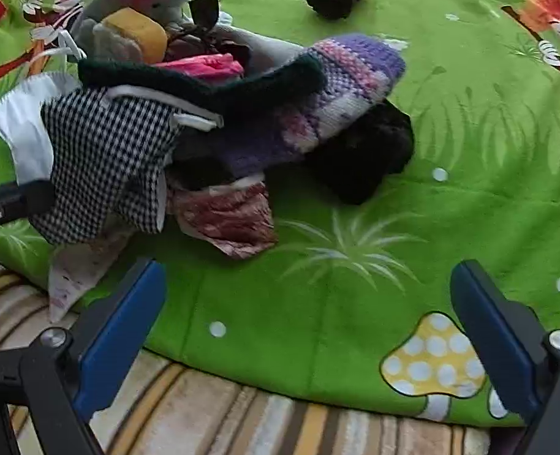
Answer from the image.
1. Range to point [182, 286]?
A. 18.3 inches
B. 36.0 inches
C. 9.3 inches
C
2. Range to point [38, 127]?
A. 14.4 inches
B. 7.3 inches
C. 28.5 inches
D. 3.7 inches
B
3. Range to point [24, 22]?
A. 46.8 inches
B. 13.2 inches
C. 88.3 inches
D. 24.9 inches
B
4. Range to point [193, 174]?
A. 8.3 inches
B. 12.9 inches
A
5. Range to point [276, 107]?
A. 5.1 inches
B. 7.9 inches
B
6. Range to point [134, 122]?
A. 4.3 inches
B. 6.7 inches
B
